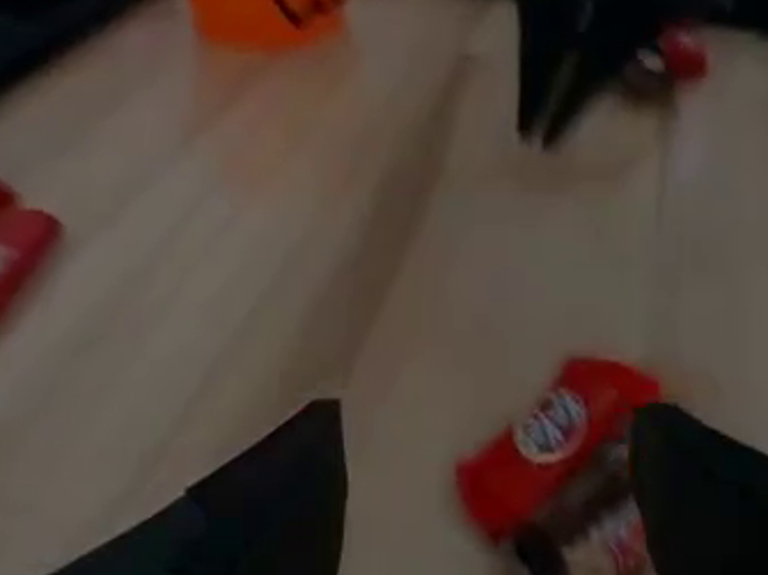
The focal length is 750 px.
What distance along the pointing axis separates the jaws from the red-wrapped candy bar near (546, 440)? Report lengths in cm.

13.6 centimeters

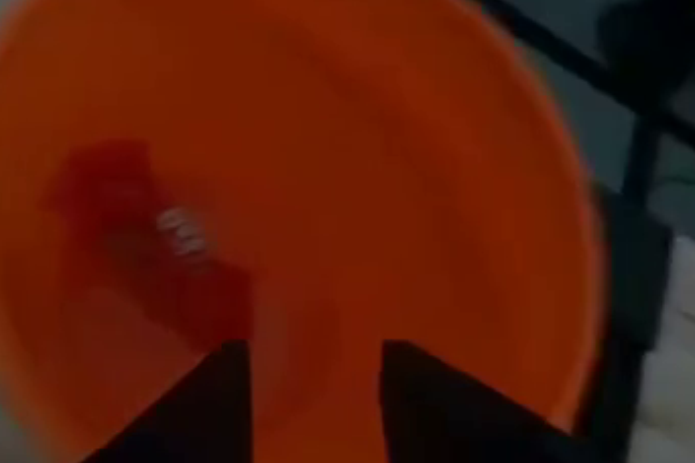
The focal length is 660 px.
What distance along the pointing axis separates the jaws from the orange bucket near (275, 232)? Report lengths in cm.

11.8 centimeters

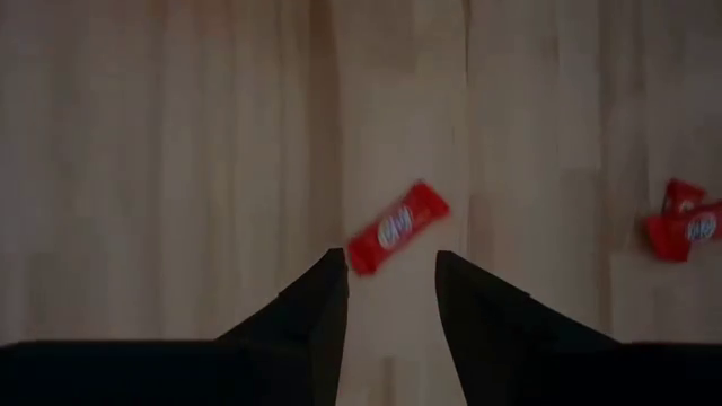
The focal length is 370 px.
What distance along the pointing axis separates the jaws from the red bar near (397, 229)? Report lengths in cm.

18.4 centimeters

